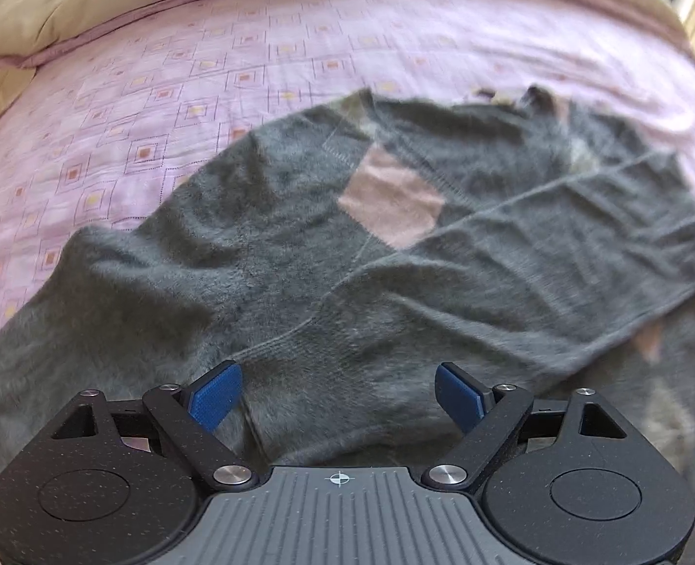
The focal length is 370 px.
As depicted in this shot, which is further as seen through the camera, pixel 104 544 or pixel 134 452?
pixel 134 452

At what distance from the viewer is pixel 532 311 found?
0.600ft

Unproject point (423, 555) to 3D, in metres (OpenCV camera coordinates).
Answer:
(0.012, 0.041, 0.042)

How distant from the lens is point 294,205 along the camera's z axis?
211mm

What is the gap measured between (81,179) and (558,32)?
0.58 meters

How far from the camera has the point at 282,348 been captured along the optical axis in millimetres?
176

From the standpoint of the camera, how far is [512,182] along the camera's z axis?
0.730ft

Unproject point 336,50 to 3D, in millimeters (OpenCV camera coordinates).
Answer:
(-9, -221, 298)

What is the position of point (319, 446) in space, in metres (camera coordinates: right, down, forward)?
(-0.013, 0.076, 0.157)

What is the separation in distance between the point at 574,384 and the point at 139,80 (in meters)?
0.46

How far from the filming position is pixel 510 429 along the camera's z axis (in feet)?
0.25

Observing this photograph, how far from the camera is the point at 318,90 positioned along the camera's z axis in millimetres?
270

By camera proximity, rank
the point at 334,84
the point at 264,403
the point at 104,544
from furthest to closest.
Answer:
the point at 334,84 → the point at 264,403 → the point at 104,544

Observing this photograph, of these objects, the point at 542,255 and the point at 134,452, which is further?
the point at 542,255

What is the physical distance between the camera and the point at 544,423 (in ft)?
0.28

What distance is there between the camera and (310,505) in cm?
5.4

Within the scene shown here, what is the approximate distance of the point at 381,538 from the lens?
4.7 centimetres

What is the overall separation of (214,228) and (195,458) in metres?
0.17

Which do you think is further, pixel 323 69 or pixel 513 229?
pixel 323 69

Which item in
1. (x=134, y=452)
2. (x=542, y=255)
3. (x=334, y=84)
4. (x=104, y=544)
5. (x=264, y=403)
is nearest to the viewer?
(x=104, y=544)

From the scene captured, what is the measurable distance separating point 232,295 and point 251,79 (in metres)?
0.21

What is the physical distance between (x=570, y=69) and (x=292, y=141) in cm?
32.7

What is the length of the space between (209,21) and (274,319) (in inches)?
16.32
